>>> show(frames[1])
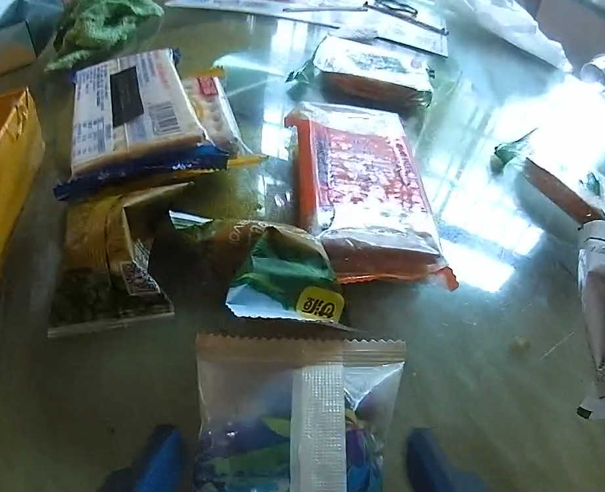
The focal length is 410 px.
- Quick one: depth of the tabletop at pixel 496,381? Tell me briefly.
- Depth: 0.171 meters.
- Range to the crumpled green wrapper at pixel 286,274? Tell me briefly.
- I'd estimate 0.121 meters.
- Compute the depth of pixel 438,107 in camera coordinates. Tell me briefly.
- 0.289 meters.
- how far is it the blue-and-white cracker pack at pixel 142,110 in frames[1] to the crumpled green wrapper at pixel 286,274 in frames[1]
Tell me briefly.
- ~0.106 meters
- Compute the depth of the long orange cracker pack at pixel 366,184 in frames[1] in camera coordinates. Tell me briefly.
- 0.174 meters or so.
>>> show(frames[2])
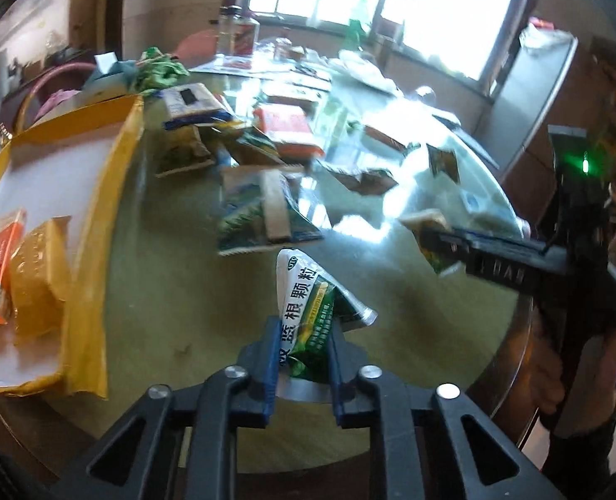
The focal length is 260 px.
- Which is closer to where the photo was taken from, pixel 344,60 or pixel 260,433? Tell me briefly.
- Pixel 260,433 is nearer.
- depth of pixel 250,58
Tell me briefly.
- It's about 0.576 meters away.
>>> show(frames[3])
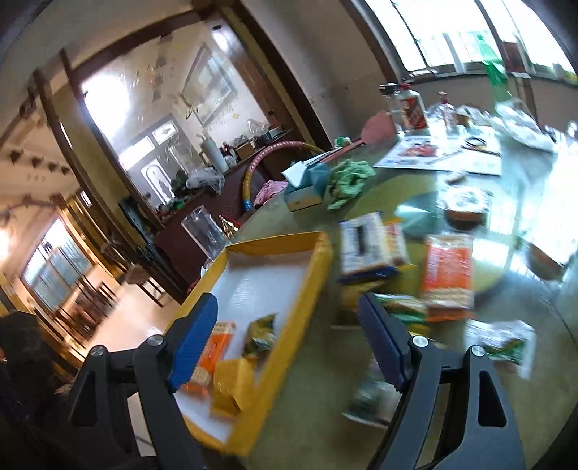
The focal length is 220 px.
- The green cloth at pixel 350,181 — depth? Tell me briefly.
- The depth is 0.449 meters.
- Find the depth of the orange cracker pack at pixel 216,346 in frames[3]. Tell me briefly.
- It's about 0.266 meters away.
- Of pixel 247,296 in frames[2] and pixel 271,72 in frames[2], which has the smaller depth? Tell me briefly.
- The nearer one is pixel 247,296 in frames[2].
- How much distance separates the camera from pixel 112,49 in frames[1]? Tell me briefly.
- Looks like 0.311 meters.
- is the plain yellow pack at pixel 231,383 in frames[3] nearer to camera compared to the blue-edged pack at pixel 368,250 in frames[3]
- Yes.
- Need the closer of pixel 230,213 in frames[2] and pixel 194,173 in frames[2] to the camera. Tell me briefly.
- Pixel 230,213 in frames[2] is the nearer one.
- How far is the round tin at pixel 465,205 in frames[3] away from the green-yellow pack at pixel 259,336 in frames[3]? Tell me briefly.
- 0.333 meters
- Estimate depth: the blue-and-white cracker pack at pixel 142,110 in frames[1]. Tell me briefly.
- About 0.165 meters from the camera.
